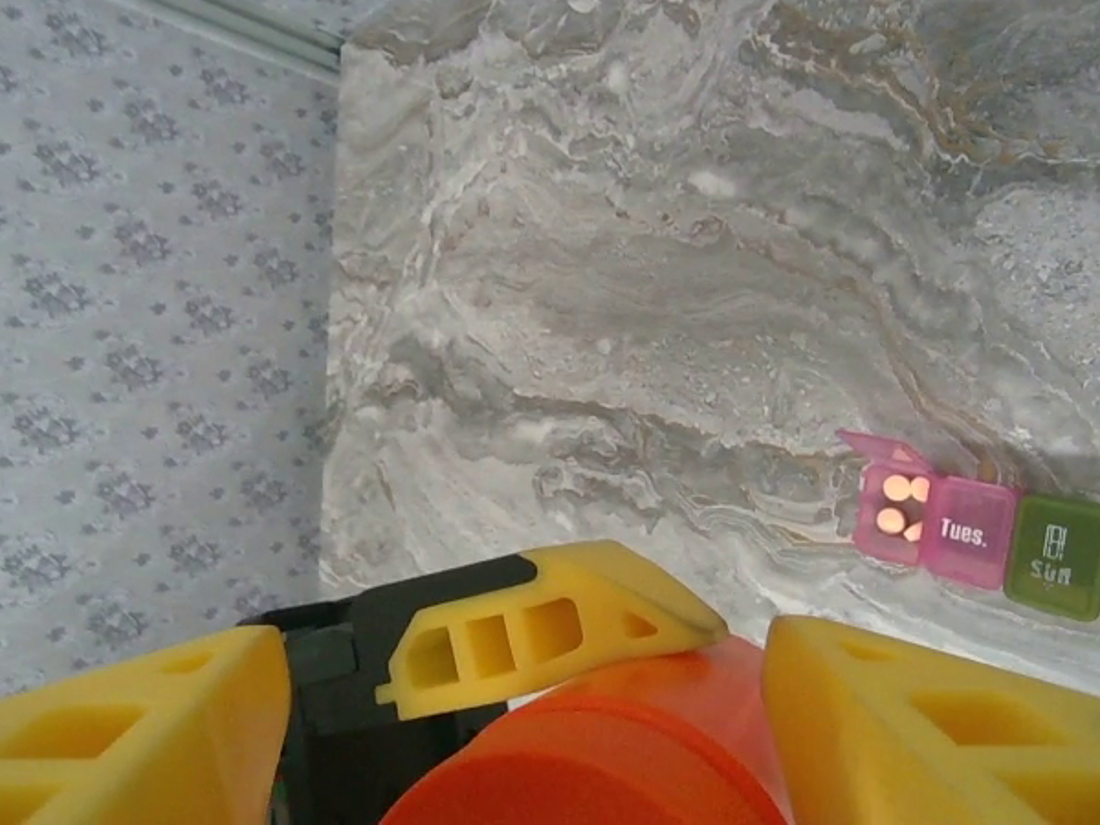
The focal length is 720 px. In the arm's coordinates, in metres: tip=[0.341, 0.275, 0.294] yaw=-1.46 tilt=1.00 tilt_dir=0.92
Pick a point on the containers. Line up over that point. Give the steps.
Containers: pixel (974, 532)
Going straight down, the gripper lands at: (1042, 555)
Gap right in the image: about -0.021 m
Gap up in the image: about 0.008 m
Image right, in the arm's axes = (cos(yaw), sin(yaw)) = (cos(-1.46), sin(-1.46)) = (0.111, -0.994)
Image up, in the arm's axes = (-sin(yaw), cos(yaw)) = (0.994, 0.111)
Move = gap right * image right + gap up * image up = -0.021 * (0.111, -0.994) + 0.008 * (0.994, 0.111) = (0.006, 0.022) m
Goal = tip + move = (0.341, 0.275) + (0.006, 0.022) = (0.347, 0.297) m
Length of the move = sqrt(0.006^2 + 0.022^2) = 0.023 m
Lined up already (within 0.02 m)? 0.023 >= 0.02, so no
